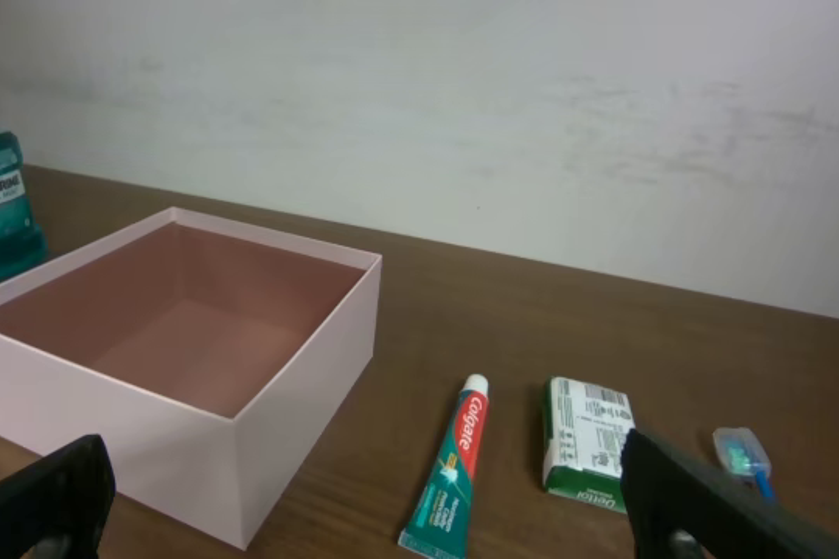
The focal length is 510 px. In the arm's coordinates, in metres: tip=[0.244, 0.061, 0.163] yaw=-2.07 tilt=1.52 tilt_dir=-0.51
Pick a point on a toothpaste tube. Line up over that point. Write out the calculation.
Toothpaste tube: at (437, 533)
Spot straight below the gripper: below the picture
Gap right in the picture ≈ 0.054 m
Gap up in the picture ≈ 0.104 m
Picture right, in the arm's axes = (cos(yaw), sin(yaw)) = (cos(-2.07), sin(-2.07)) = (-0.479, -0.878)
Picture up, in the arm's axes = (-sin(yaw), cos(yaw)) = (0.878, -0.479)
Move = gap right × picture right + gap up × picture up = 0.054 × (-0.479, -0.878) + 0.104 × (0.878, -0.479) = (0.065, -0.097) m
Goal = tip + move = (0.244, 0.061) + (0.065, -0.097) = (0.309, -0.036) m
Distance to move = √(0.065² + (-0.097)²) = 0.117 m
Lined up to begin with (within 0.02 m)? 0.117 ≥ 0.02, so no
